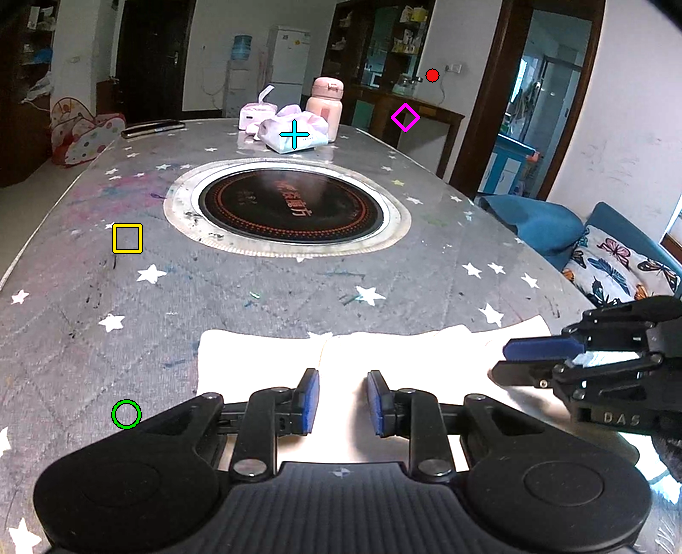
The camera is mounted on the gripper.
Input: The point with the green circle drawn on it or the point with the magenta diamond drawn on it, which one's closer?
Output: the point with the green circle drawn on it
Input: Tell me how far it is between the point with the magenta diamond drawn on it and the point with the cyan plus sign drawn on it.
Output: about 2677 mm
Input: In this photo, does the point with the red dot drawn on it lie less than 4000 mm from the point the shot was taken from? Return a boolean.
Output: true
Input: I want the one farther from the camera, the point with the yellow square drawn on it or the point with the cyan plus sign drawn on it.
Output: the point with the cyan plus sign drawn on it
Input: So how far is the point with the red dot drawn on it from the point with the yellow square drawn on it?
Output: about 2916 mm
